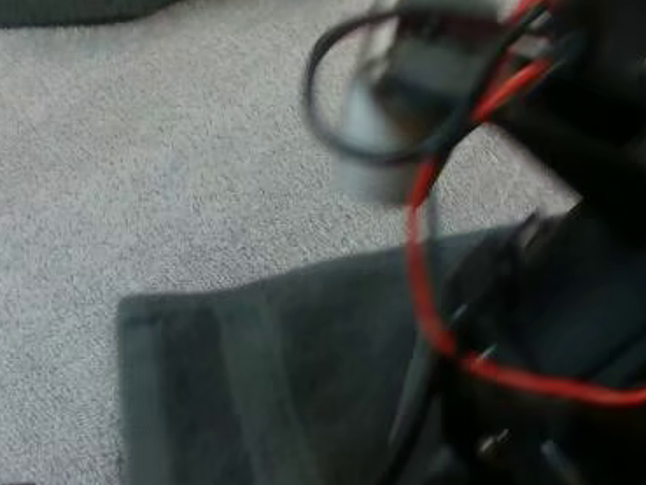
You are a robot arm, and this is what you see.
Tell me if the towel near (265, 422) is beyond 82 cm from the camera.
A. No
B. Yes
A

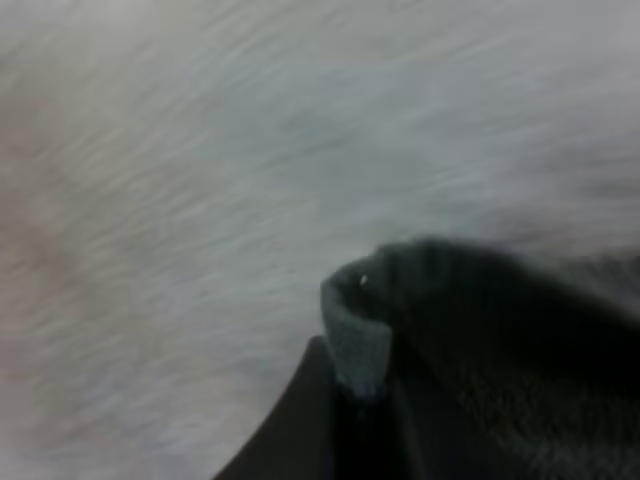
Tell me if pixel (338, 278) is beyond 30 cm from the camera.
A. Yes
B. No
B

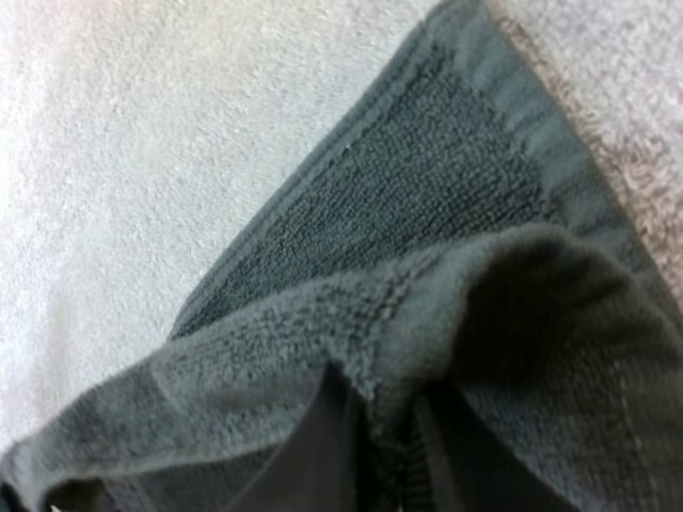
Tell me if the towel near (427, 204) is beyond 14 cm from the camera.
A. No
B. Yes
B

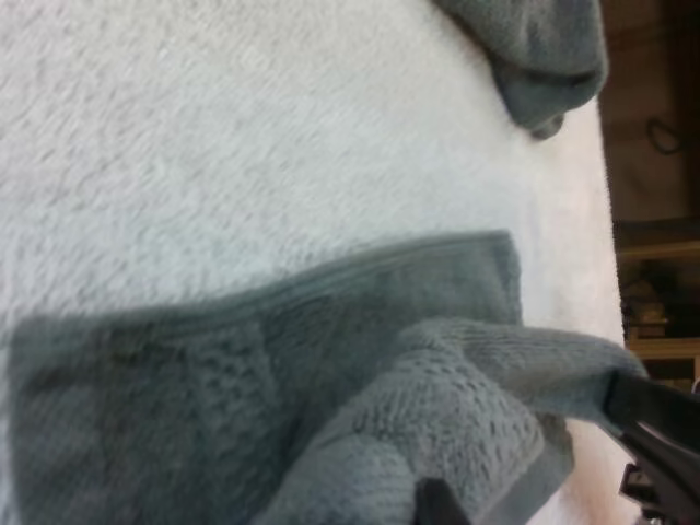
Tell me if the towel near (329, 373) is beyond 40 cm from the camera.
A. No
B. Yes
A

